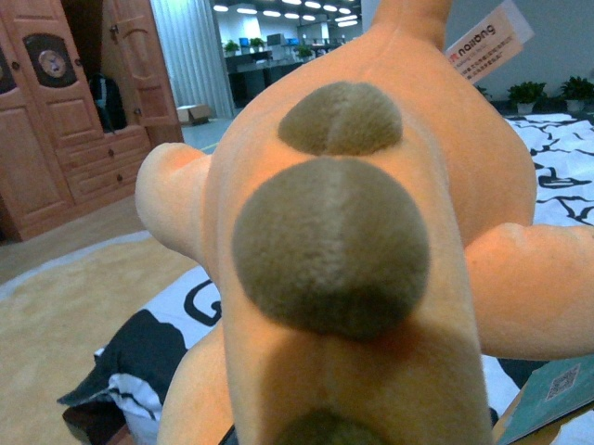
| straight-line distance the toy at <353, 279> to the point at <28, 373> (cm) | 150.1 |
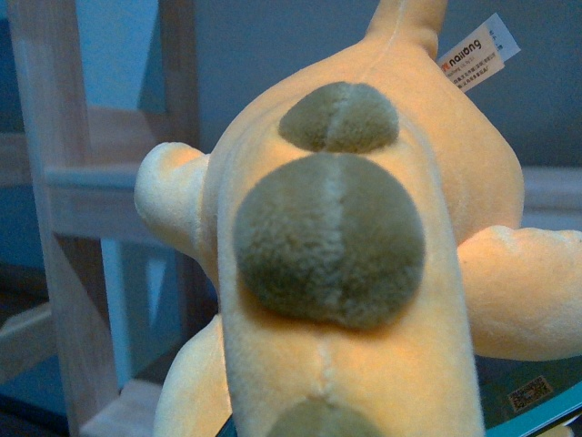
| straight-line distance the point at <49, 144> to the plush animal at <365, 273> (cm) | 46.5 |
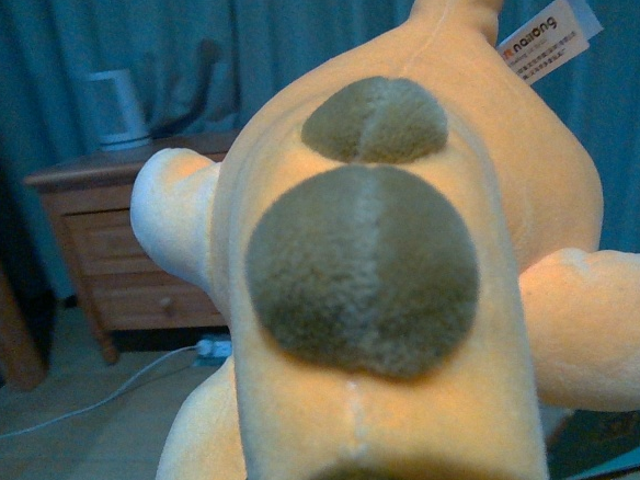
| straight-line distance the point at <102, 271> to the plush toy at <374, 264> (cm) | 108.3 |
